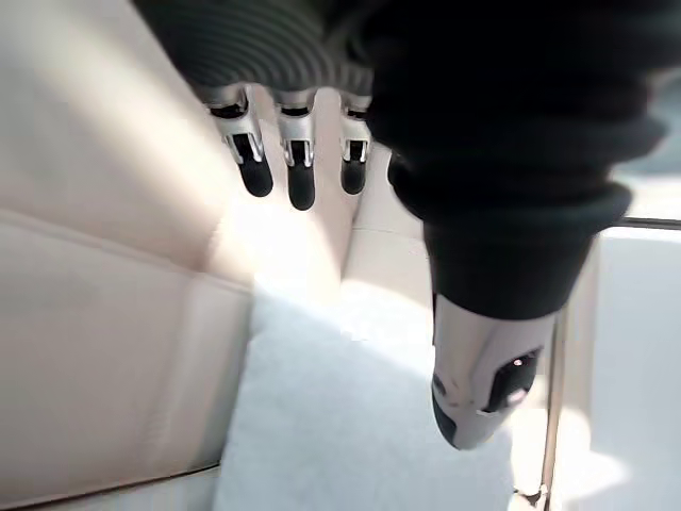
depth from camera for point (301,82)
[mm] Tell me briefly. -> In this image, the depth of point (301,82) is roughly 75 millimeters.
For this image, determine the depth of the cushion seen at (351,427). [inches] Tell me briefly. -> The z-distance from the camera to the cushion seen at (351,427) is 12.1 inches.
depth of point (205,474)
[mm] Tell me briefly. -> Point (205,474) has a depth from the camera of 301 millimeters.
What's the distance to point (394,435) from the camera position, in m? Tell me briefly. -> In camera coordinates, point (394,435) has a depth of 0.309 meters.
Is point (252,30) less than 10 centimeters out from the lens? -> yep
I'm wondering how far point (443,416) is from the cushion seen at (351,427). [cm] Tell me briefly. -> The distance of the cushion seen at (351,427) from point (443,416) is about 23.7 centimeters.
